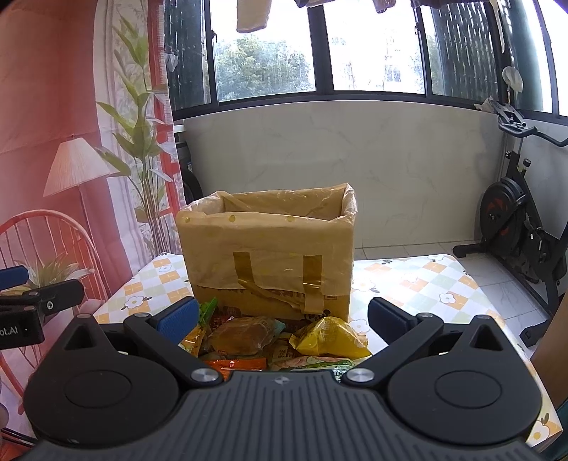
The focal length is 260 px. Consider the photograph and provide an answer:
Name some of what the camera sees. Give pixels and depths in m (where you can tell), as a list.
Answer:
- yellow packet [328, 337]: 0.356 m
- orange packet [236, 364]: 0.369 m
- checked tablecloth [408, 280]: 0.579 m
- exercise bike [522, 227]
- cardboard box [266, 255]: 0.405 m
- clear-wrapped brown cake [245, 335]

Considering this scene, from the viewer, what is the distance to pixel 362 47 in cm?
137.7

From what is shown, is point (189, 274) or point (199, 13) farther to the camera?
point (199, 13)

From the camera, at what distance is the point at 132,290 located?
62.6 centimetres

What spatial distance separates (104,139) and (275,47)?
4.466ft

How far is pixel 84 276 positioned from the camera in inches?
21.51

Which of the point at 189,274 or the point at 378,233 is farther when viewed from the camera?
the point at 378,233

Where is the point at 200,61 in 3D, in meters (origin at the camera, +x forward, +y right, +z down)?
(1.524, -0.574, -1.221)

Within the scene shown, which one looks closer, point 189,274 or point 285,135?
point 189,274

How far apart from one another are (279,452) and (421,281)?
63.2cm

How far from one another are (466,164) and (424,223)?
52.6cm

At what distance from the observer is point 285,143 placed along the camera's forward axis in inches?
60.89

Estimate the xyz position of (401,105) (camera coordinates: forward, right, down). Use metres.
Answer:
(1.378, 0.734, -0.798)

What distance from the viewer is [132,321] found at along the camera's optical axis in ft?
0.258

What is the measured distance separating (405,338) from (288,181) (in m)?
1.605

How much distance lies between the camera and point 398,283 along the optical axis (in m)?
0.576

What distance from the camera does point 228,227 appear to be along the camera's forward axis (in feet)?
1.315

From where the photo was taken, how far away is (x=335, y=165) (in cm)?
157.3
